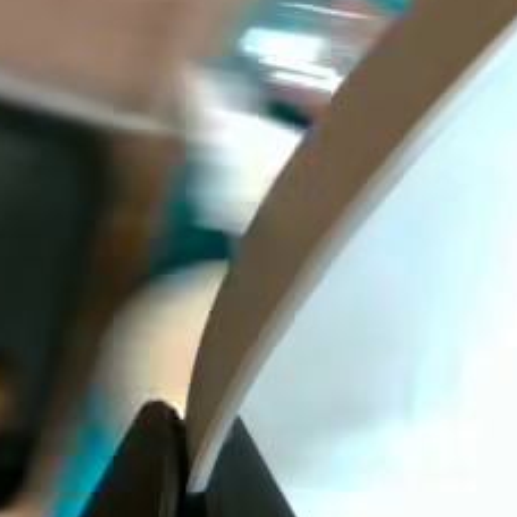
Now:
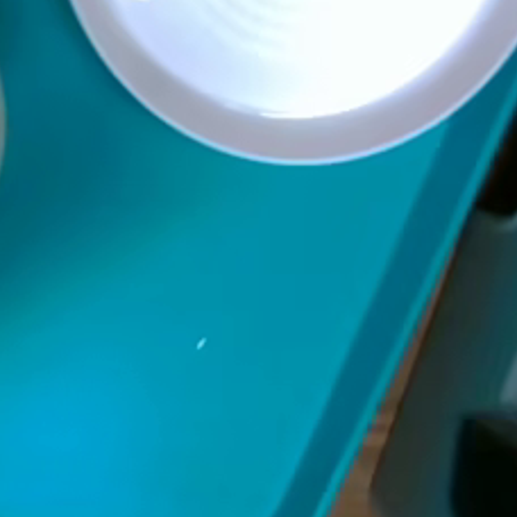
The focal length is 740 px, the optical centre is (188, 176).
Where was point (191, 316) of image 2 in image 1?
out of view
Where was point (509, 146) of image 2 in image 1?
out of view
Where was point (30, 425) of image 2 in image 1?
out of view
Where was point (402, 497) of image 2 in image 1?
out of view
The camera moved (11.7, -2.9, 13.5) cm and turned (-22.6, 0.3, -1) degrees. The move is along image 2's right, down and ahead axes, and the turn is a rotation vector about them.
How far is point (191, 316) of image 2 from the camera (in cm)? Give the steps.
Same point in image 1: out of view, so can't triangulate
Estimated depth ≈ 31.1 cm
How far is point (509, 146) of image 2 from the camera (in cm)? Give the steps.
Same point in image 1: out of view, so can't triangulate
Estimated depth ≈ 30.8 cm
